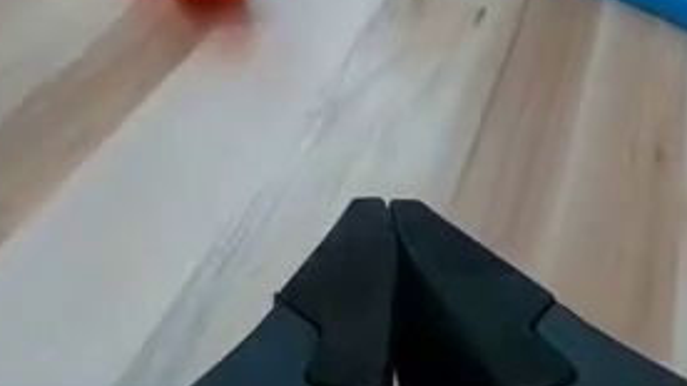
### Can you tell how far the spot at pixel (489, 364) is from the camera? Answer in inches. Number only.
2.6

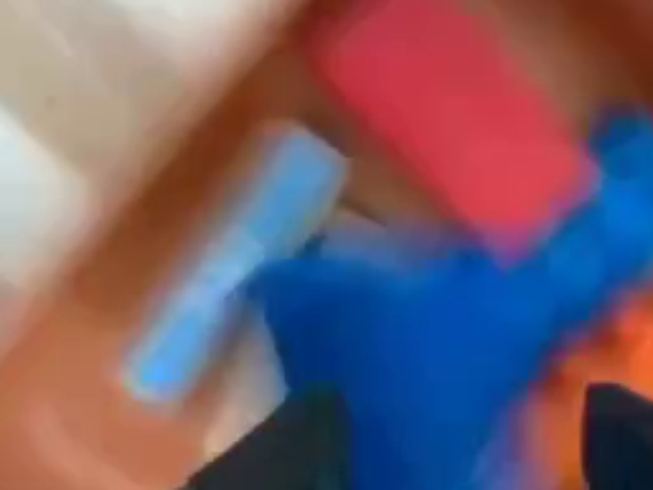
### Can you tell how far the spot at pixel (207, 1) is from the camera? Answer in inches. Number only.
7.6

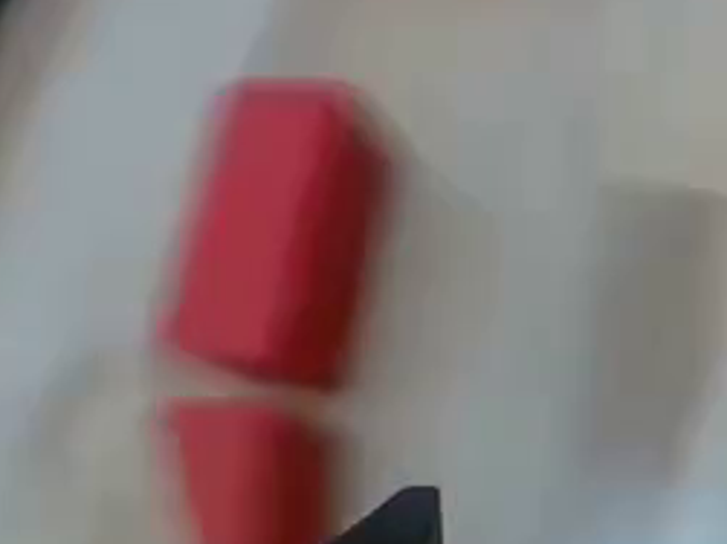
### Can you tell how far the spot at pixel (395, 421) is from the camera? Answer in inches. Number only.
7.9

